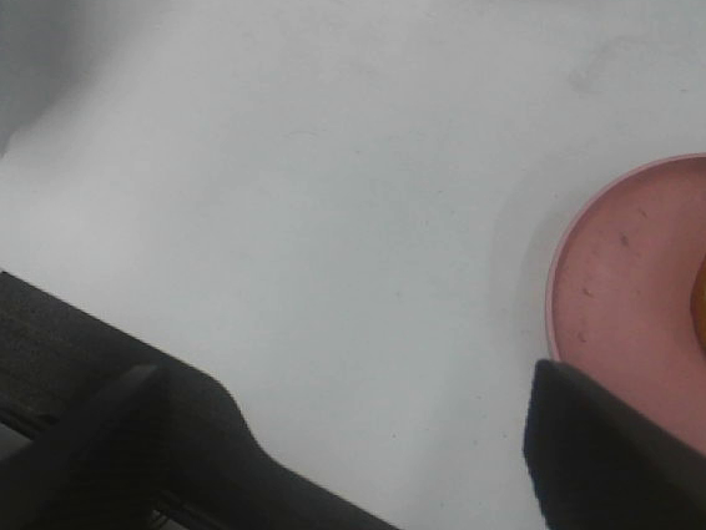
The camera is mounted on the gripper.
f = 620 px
> Report the depth value at the pink plate at pixel column 630, row 284. Roughly is fine.
15 inches
> Tell me the distance from the camera to the point at column 251, row 191. Roughly is fine.
16 inches
> Distance from the pink plate at pixel column 630, row 284 to the point at column 550, row 14? Roughly is fine.
7 inches
